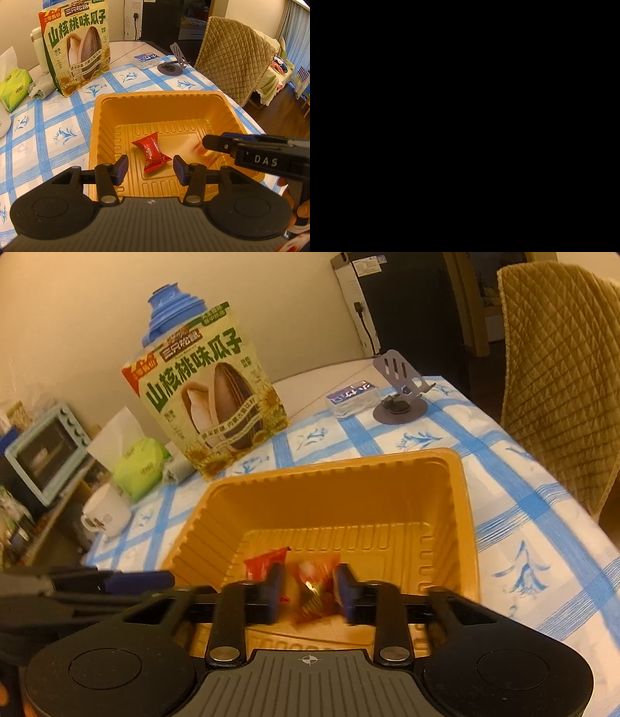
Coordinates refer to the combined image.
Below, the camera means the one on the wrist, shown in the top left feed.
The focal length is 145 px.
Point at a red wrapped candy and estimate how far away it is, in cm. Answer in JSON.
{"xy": [152, 153], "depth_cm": 23.2}
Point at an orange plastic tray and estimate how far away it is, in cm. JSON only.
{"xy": [108, 120], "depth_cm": 26.5}
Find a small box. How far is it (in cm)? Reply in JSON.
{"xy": [147, 60], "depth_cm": 43.7}
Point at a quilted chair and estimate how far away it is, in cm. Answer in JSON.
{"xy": [232, 64], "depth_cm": 65.8}
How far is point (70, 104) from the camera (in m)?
0.329
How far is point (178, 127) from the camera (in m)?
0.307
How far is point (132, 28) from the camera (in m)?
0.809
